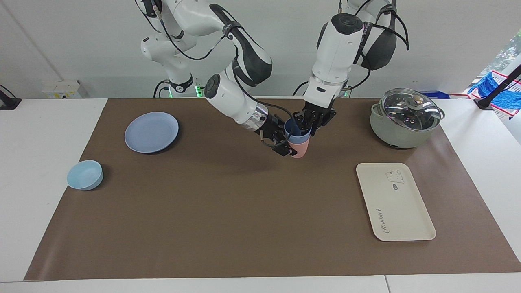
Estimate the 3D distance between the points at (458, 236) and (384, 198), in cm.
26.2
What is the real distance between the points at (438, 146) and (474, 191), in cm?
22.2
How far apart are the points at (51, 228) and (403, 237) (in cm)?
120.5
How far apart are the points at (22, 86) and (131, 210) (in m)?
1.758
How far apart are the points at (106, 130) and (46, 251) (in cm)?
51.4
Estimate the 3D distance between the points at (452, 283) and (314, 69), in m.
0.800
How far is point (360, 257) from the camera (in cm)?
82.1
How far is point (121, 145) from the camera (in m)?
1.060
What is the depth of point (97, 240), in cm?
83.9
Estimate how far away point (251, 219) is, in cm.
89.2
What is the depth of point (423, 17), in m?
1.597
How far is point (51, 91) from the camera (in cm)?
184.2
